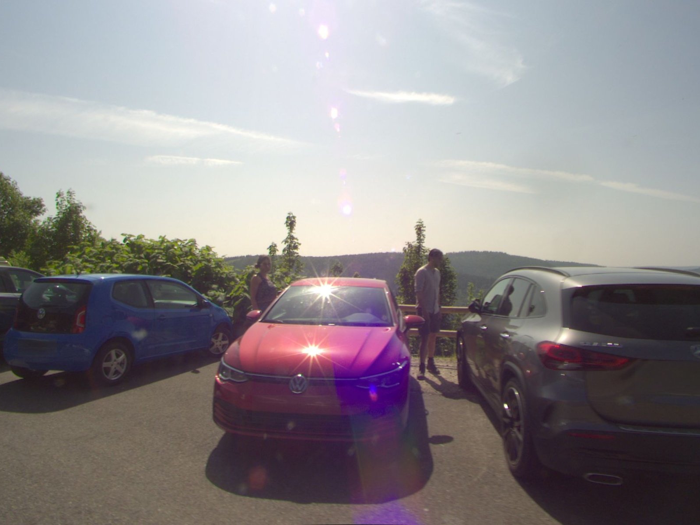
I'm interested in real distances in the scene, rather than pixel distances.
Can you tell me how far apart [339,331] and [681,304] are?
2630 mm

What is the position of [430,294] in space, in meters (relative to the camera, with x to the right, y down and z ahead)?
(1.24, 0.48, 6.57)

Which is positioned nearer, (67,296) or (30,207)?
(67,296)

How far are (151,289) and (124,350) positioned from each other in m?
0.94

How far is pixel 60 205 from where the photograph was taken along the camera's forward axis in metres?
19.0

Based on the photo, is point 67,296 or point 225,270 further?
point 225,270

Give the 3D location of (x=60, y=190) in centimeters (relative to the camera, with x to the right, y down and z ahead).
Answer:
(-1264, -302, 1893)

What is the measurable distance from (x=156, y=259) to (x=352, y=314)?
19.7ft

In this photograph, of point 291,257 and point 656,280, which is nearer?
point 656,280

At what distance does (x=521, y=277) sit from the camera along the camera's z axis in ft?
13.5

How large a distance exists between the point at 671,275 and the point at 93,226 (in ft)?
70.0

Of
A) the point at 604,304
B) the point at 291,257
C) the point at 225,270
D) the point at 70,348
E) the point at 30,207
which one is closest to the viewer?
the point at 604,304

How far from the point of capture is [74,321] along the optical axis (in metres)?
5.54

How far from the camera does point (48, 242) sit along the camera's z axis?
18227 mm

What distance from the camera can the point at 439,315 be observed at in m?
6.66

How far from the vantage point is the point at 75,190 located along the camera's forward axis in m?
19.3

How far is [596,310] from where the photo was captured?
9.23ft

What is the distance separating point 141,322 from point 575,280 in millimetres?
5627

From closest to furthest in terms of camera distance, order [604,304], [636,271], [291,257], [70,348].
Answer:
[604,304] → [636,271] → [70,348] → [291,257]

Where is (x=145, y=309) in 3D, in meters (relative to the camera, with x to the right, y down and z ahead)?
(-3.01, 0.66, 6.32)

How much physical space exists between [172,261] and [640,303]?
10.0 meters

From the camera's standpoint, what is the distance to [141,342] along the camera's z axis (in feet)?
20.3

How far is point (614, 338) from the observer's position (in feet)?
8.68
